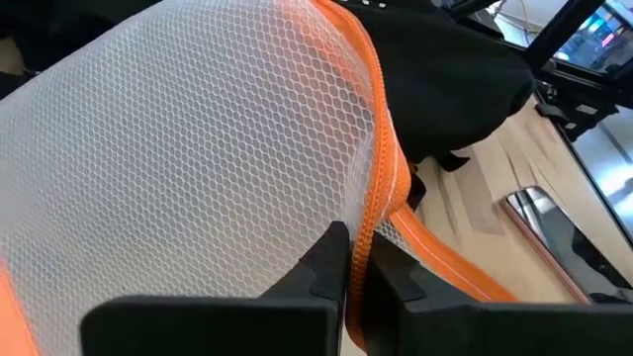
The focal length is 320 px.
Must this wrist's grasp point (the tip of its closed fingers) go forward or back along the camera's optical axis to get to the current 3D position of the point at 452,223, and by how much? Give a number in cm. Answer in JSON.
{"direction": "forward", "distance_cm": 21.8}

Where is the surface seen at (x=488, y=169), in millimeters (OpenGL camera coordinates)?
(211, 14, -398)

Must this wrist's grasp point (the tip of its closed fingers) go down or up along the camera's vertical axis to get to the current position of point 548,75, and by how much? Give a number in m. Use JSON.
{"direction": "up", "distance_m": 0.222}

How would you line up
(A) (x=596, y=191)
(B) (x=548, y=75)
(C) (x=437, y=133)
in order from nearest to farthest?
(C) (x=437, y=133) → (A) (x=596, y=191) → (B) (x=548, y=75)

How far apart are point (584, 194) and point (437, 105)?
0.318 meters

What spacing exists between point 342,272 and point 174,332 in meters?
0.041

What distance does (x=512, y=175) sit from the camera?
406 millimetres

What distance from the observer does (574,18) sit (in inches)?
20.51

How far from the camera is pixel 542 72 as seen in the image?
0.604m

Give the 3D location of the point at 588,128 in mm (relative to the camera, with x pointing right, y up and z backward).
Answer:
(588, 115, -690)

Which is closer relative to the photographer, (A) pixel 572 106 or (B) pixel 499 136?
(B) pixel 499 136

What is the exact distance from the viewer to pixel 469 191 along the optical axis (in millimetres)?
364

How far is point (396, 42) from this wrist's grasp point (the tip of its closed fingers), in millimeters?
247

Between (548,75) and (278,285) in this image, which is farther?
(548,75)

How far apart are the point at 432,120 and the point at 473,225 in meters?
0.139

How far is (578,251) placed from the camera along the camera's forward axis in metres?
0.345

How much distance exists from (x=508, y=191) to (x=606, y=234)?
0.136 meters

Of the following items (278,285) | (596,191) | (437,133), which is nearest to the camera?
(278,285)

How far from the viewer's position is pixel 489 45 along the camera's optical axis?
0.300m

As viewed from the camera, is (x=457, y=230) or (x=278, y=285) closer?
(x=278, y=285)

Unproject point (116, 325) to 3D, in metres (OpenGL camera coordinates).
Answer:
(-0.022, -0.016, -0.034)

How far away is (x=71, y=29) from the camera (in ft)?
0.818

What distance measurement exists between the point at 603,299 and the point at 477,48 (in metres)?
0.276

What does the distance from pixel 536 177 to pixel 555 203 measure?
4.9cm

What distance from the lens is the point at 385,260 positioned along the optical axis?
7.4cm

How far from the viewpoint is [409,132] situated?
0.263 metres

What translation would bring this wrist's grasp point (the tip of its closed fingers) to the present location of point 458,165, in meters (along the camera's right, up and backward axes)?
(0.149, 0.037, -0.256)
